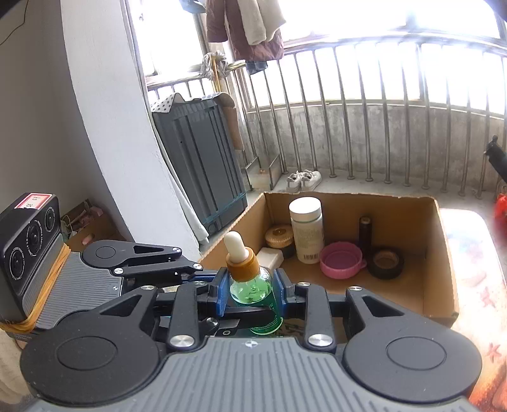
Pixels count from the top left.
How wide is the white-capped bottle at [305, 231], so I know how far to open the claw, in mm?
49 millimeters

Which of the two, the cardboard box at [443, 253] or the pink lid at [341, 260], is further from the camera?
the pink lid

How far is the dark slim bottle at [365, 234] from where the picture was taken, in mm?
352 millimeters

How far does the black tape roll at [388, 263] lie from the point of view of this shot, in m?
0.347 meters

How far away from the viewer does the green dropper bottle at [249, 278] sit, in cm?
15.1 centimeters

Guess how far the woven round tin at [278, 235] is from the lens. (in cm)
43.2 centimeters

